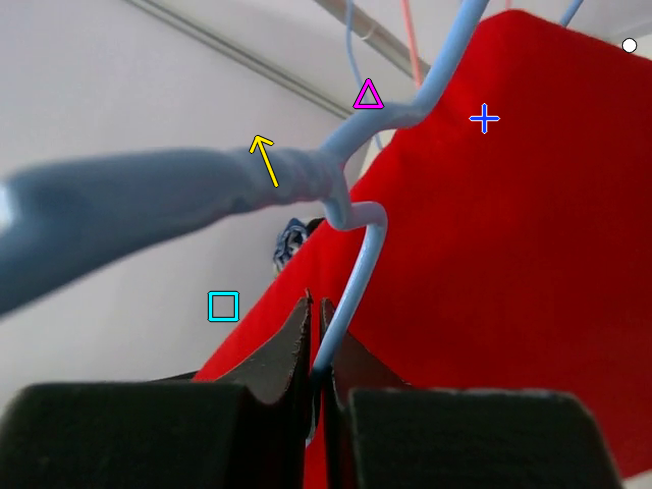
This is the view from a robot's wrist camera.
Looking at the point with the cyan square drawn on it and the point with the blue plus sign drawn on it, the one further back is the point with the cyan square drawn on it.
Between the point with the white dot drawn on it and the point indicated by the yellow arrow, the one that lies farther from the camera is the point indicated by the yellow arrow.
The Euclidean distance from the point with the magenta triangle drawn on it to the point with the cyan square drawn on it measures 619 millimetres.
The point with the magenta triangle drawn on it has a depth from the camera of 940 millimetres.
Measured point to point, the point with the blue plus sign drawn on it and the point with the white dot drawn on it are 508 millimetres apart.
